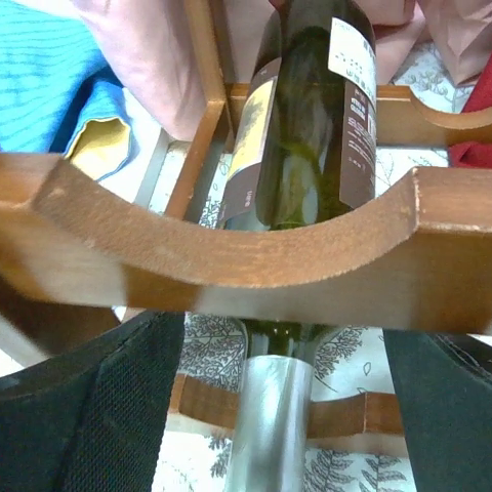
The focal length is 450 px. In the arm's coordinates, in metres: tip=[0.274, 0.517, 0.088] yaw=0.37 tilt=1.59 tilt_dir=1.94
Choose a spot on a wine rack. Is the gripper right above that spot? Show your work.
Wine rack: at (278, 256)
Where the gripper would land: (288, 346)
Error right in the picture ~ 0.002 m
Error up in the picture ~ -0.023 m (measured parallel to the ground, though from here the point appears above the landing spot)
Picture right, in the arm's axes = (cos(yaw), sin(yaw)) = (cos(0.37), sin(0.37)) = (0.932, 0.362)
Picture up, in the arm's axes = (-sin(yaw), cos(yaw)) = (-0.362, 0.932)
Move = error right * picture right + error up * picture up = 0.002 * (0.932, 0.362) + (-0.023) * (-0.362, 0.932) = (0.010, -0.021) m
New position = tip + move = (0.274, 0.517) + (0.010, -0.021) = (0.284, 0.496) m
Length of the move = sqrt(0.010**2 + (-0.021)**2) = 0.023 m
Lined up (within 0.02 m)? 0.023 >= 0.02, so no
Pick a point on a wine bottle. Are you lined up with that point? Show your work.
Wine bottle: at (298, 154)
Where the gripper would land: (288, 346)
Error right in the picture ~ 0.007 m
Error up in the picture ~ 0.078 m
Picture right, in the arm's axes = (cos(yaw), sin(yaw)) = (cos(0.37), sin(0.37)) = (0.932, 0.362)
Picture up, in the arm's axes = (-sin(yaw), cos(yaw)) = (-0.362, 0.932)
Move = error right * picture right + error up * picture up = 0.007 * (0.932, 0.362) + 0.078 * (-0.362, 0.932) = (-0.022, 0.075) m
New position = tip + move = (0.274, 0.517) + (-0.022, 0.075) = (0.252, 0.592) m
Length of the move = sqrt((-0.022)**2 + 0.075**2) = 0.078 m
Lined up (within 0.02 m)? 0.078 >= 0.02, so no
